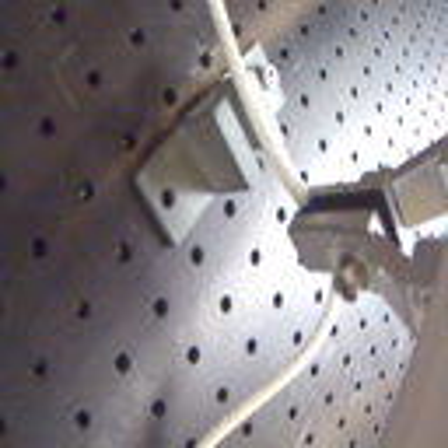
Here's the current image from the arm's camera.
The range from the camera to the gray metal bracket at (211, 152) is 15.2 cm.
